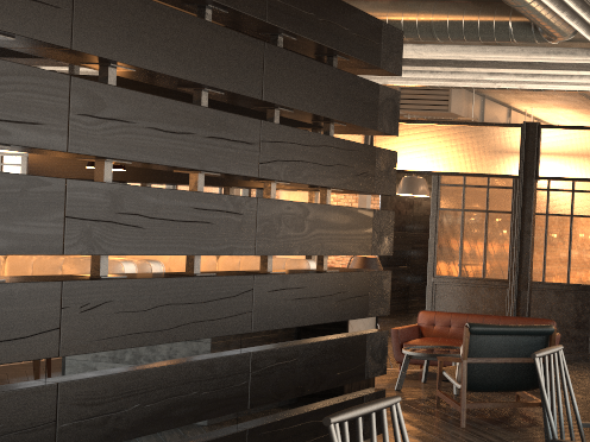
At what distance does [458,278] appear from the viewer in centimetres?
1243

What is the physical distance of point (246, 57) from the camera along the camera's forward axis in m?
5.27

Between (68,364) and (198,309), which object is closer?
(68,364)

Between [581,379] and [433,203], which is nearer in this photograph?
[581,379]

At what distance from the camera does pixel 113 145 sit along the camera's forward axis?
455 centimetres

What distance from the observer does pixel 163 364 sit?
193 inches

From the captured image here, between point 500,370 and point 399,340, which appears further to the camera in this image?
point 399,340

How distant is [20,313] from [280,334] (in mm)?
1758

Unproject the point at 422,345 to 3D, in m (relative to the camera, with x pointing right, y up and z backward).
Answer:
(1.20, -1.24, -10.21)

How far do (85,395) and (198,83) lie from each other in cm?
145

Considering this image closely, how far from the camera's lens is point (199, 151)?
500 cm

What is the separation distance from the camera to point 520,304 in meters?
10.9

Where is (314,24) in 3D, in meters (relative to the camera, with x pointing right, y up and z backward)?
(0.11, 1.06, -5.78)

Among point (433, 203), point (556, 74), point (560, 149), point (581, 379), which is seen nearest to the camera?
point (556, 74)

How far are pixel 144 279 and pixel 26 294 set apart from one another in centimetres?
60

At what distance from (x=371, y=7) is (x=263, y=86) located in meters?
1.87

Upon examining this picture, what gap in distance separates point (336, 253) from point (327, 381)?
0.74 m

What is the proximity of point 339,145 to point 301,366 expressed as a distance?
4.18ft

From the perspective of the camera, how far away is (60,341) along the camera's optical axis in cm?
435

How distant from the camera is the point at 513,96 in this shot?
11.6m

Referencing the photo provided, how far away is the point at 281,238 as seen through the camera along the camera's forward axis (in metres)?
5.58

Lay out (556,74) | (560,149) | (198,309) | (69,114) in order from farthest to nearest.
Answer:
1. (560,149)
2. (556,74)
3. (198,309)
4. (69,114)

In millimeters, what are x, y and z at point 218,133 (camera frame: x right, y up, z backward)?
(-319, 400, -5107)
